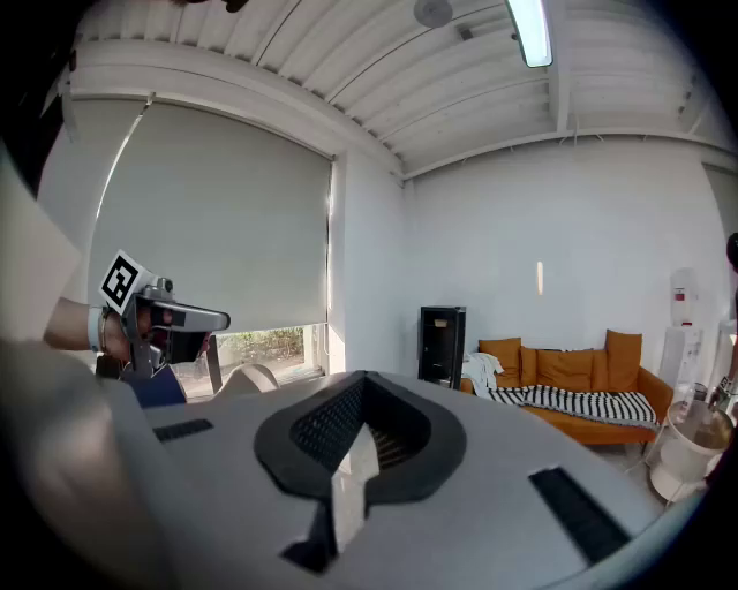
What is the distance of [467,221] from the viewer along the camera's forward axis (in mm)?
1676

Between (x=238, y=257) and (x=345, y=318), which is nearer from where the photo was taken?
(x=238, y=257)

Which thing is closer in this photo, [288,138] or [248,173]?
[248,173]

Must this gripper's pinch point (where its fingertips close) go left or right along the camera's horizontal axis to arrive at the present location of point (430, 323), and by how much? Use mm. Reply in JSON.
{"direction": "right", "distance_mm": 612}

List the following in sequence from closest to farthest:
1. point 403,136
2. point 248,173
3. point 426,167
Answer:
point 248,173, point 403,136, point 426,167

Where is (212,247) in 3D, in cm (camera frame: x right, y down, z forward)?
(-100.8, -27.5, 88.3)

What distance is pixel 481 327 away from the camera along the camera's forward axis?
61.94 inches

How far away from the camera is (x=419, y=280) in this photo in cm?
203.4

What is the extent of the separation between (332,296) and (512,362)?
1685mm

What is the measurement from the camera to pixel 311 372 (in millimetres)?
1512

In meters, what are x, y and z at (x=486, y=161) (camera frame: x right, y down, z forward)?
(1.304, -1.433, 1.471)

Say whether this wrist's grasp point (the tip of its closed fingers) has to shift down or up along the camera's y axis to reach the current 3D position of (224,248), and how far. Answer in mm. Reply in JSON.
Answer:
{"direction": "up", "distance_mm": 327}

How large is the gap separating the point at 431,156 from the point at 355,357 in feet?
7.802

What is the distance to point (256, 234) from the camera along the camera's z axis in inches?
43.19

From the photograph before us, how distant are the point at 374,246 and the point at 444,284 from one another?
891 mm

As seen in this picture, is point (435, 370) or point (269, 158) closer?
point (269, 158)

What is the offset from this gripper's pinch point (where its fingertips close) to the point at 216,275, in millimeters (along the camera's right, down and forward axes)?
(-976, -142, 800)

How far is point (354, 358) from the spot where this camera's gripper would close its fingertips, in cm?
144.7

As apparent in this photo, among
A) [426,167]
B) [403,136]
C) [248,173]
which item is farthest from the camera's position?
[426,167]

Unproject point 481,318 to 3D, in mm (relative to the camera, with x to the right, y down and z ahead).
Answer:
(1135, 293, 1580)

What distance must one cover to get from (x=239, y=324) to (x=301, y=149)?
160.2 centimetres

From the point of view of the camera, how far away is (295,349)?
152.7 centimetres

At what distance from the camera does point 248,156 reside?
98.2 centimetres

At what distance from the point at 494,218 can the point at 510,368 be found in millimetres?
1437

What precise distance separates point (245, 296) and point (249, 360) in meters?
0.571

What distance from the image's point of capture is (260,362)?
50.04 inches

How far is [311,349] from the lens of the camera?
1.640m
